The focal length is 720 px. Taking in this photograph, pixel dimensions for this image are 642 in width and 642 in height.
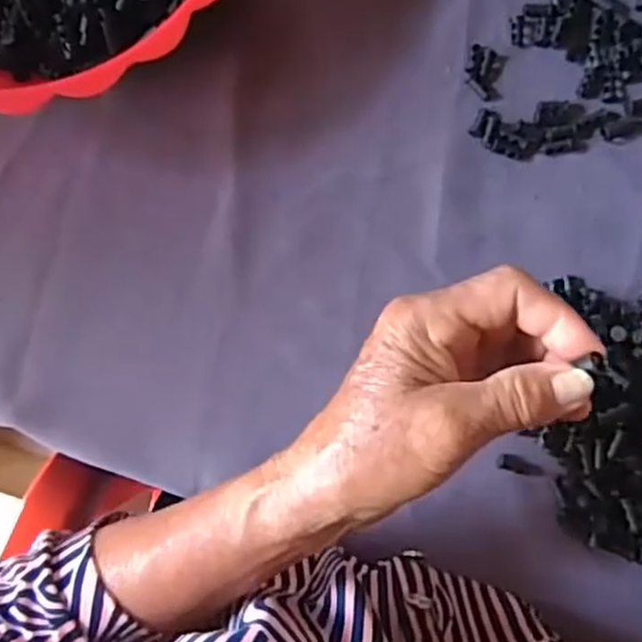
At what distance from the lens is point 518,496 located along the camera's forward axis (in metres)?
0.388

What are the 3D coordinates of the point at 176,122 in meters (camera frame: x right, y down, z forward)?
(-0.082, -0.114, 0.401)

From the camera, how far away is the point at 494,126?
1.305ft

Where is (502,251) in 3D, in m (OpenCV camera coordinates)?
(0.099, -0.039, 0.396)

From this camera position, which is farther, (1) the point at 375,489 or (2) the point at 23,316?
(2) the point at 23,316

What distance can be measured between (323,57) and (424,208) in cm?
10.6

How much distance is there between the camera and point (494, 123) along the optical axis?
39.8 cm

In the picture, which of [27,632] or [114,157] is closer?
[27,632]

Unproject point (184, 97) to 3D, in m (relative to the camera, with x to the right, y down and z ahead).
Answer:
(-0.078, -0.128, 0.401)

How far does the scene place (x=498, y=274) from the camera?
26.6cm

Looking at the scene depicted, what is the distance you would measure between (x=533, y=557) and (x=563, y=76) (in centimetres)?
26.3

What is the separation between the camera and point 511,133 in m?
0.396

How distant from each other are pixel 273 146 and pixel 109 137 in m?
0.093

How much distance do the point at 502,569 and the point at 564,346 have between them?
0.172m

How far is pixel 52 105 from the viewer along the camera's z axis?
1.311ft

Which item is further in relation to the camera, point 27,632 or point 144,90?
point 144,90

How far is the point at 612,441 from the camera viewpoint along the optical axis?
0.376 m

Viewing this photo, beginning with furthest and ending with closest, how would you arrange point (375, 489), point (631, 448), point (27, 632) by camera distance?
point (631, 448)
point (27, 632)
point (375, 489)

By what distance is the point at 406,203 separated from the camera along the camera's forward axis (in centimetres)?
39.9

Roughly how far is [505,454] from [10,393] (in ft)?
0.880

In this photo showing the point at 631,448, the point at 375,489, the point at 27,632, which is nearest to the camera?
the point at 375,489

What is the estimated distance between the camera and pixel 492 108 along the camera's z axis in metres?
0.399

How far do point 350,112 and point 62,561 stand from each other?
0.272 metres
